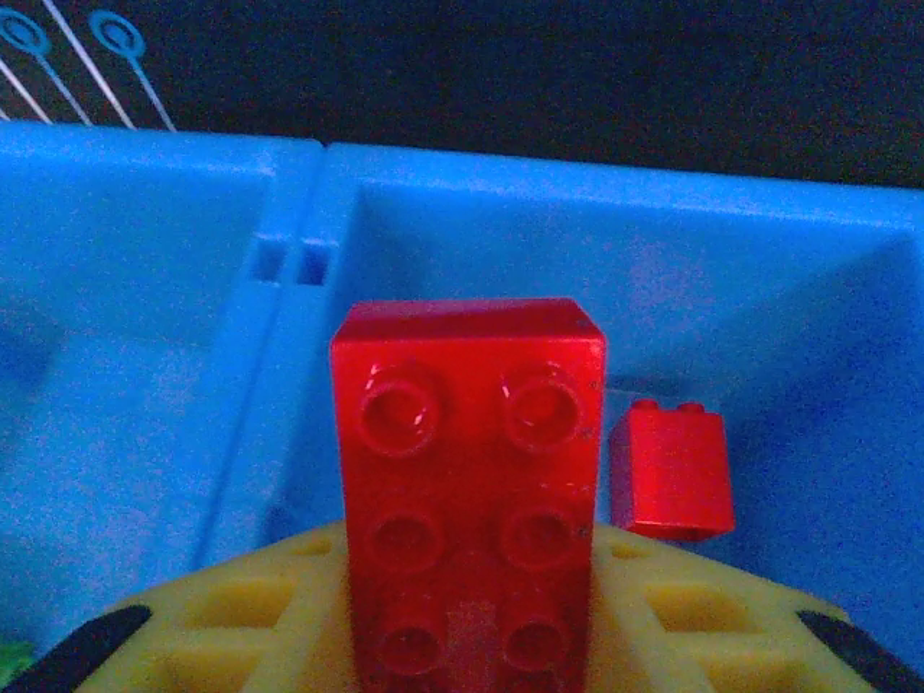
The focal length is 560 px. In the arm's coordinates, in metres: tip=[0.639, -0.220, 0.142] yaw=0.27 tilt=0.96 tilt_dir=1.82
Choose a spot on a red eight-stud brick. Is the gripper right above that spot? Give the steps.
Red eight-stud brick: at (465, 491)
Going straight down, the gripper lands at: (469, 552)
Offset right in the image ~ -0.001 m
Offset up in the image ~ 0.003 m
Image right, in the arm's axes = (cos(yaw), sin(yaw)) = (cos(0.27), sin(0.27)) = (0.964, 0.267)
Image up, in the arm's axes = (-sin(yaw), cos(yaw)) = (-0.267, 0.964)
Move = offset right * image right + offset up * image up = -0.001 * (0.964, 0.267) + 0.003 * (-0.267, 0.964) = (-0.002, 0.003) m
New position = tip + move = (0.639, -0.220) + (-0.002, 0.003) = (0.637, -0.217) m
Length of the move = sqrt((-0.002)**2 + 0.003**2) = 0.004 m
Lined up (within 0.02 m)? 0.004 < 0.02, so yes
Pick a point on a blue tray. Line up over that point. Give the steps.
Blue tray: at (578, 217)
Going straight down, the gripper lands at: (469, 552)
Offset right in the image ~ 0.026 m
Offset up in the image ~ 0.079 m
Image right, in the arm's axes = (cos(yaw), sin(yaw)) = (cos(0.27), sin(0.27)) = (0.964, 0.267)
Image up, in the arm's axes = (-sin(yaw), cos(yaw)) = (-0.267, 0.964)
Move = offset right * image right + offset up * image up = 0.026 * (0.964, 0.267) + 0.079 * (-0.267, 0.964) = (0.004, 0.083) m
New position = tip + move = (0.639, -0.220) + (0.004, 0.083) = (0.643, -0.137) m
Length of the move = sqrt(0.004**2 + 0.083**2) = 0.083 m
Lined up before moving (within 0.02 m)? 0.083 >= 0.02, so no
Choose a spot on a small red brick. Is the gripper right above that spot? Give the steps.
Small red brick: at (672, 469)
Going straight down, the gripper lands at: (469, 552)
Offset right in the image ~ 0.068 m
Offset up in the image ~ 0.037 m
Image right, in the arm's axes = (cos(yaw), sin(yaw)) = (cos(0.27), sin(0.27)) = (0.964, 0.267)
Image up, in the arm's axes = (-sin(yaw), cos(yaw)) = (-0.267, 0.964)
Move = offset right * image right + offset up * image up = 0.068 * (0.964, 0.267) + 0.037 * (-0.267, 0.964) = (0.056, 0.054) m
New position = tip + move = (0.639, -0.220) + (0.056, 0.054) = (0.695, -0.166) m
Length of the move = sqrt(0.056**2 + 0.054**2) = 0.078 m
Lined up (within 0.02 m)? 0.078 >= 0.02, so no
